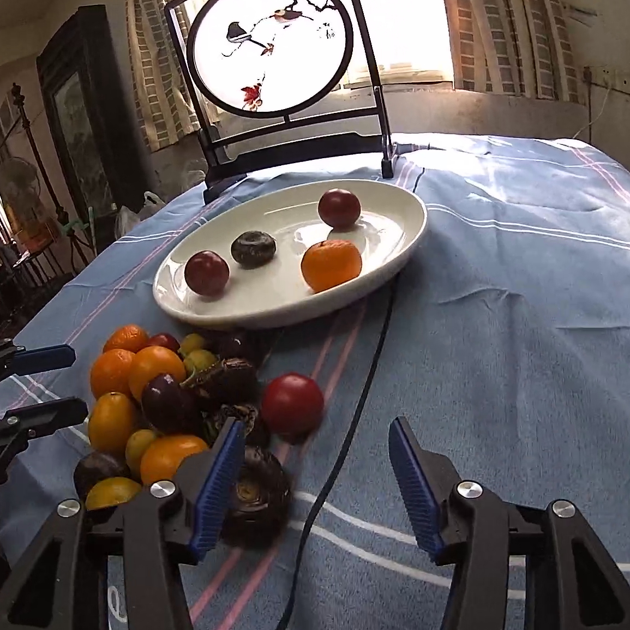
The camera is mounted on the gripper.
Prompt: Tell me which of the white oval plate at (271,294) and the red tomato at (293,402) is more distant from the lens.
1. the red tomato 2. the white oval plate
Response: 2

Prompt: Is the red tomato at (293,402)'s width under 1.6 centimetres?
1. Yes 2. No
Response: 2

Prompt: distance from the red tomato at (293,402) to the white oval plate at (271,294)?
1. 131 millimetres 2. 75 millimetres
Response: 1

